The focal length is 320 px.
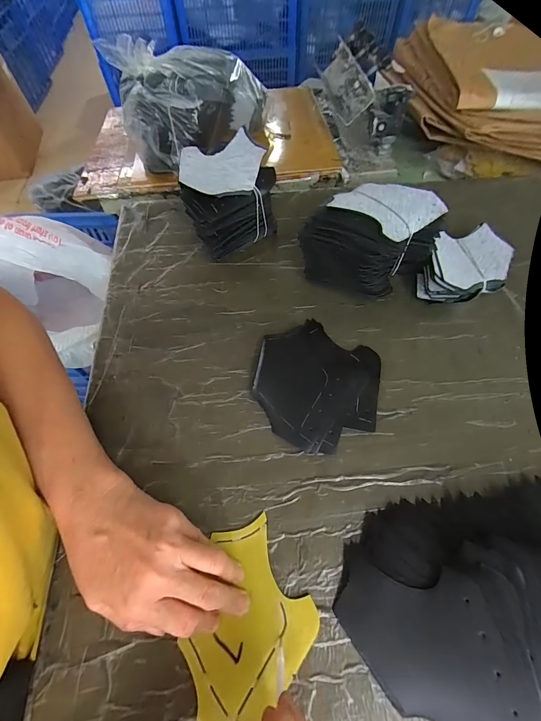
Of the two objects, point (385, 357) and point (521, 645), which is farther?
point (385, 357)

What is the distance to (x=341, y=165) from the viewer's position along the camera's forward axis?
586mm

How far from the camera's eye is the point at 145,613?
0.22 m

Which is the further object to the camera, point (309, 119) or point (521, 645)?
point (309, 119)

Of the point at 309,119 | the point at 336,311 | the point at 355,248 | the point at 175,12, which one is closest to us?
the point at 355,248

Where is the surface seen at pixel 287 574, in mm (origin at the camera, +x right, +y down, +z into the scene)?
(14, 186, 279)

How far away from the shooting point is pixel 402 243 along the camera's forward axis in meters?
0.36

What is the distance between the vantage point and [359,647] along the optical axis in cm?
25.3

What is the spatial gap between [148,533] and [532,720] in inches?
11.18

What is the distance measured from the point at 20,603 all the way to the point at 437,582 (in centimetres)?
30.6

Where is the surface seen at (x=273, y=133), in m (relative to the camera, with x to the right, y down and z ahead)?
(0.006, -0.458, 0.648)

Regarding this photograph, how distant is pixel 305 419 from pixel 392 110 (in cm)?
54.3

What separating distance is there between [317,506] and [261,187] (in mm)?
373

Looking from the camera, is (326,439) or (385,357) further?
(385,357)

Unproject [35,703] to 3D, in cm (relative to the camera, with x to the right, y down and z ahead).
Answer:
(-17.0, 24.8, 23.3)

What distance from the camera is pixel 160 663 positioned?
24.8 centimetres

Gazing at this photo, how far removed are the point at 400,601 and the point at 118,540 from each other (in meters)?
0.22

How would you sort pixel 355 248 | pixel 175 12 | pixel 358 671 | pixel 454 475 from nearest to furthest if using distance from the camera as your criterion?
pixel 358 671, pixel 454 475, pixel 355 248, pixel 175 12

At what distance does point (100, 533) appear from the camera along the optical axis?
0.749 ft

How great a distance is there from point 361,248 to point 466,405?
0.696 ft

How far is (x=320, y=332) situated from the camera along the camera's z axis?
401mm

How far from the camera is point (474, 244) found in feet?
1.44

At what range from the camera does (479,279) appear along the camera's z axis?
0.40 meters
